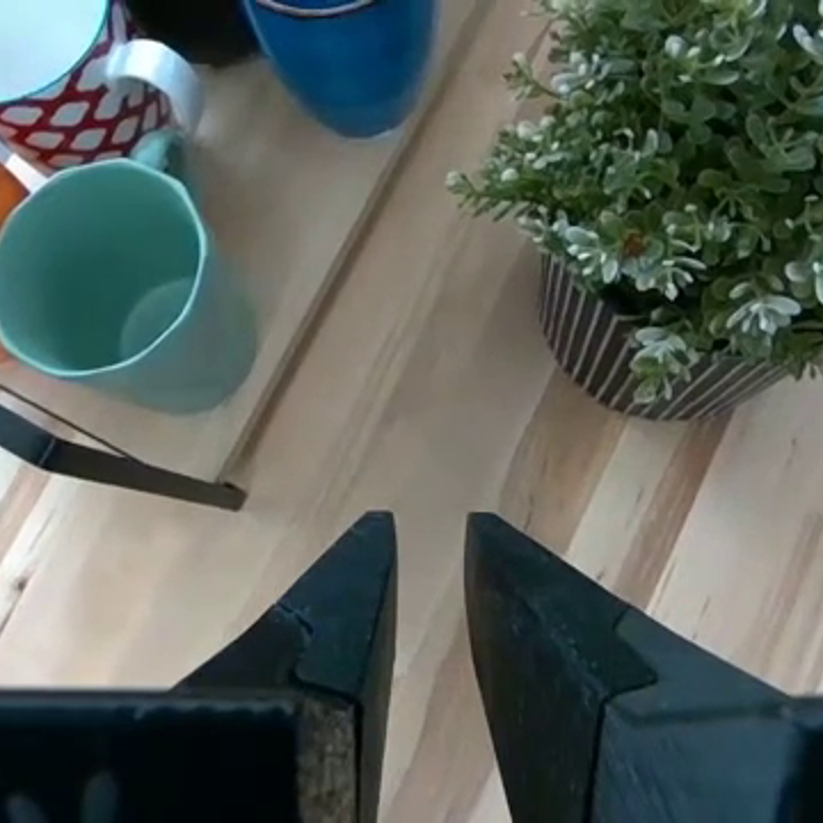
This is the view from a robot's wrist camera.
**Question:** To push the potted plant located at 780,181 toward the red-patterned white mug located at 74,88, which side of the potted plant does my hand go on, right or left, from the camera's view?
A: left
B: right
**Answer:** B

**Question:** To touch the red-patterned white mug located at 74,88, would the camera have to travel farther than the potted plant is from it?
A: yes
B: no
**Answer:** A

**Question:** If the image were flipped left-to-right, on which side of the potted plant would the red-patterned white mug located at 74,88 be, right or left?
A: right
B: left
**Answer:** A

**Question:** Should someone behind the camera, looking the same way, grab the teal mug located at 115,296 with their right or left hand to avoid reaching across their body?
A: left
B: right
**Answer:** A

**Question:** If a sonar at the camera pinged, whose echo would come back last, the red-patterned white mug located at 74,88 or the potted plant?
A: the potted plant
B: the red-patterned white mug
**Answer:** B

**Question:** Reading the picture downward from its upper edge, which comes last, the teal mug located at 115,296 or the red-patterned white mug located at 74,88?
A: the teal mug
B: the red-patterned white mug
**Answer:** A

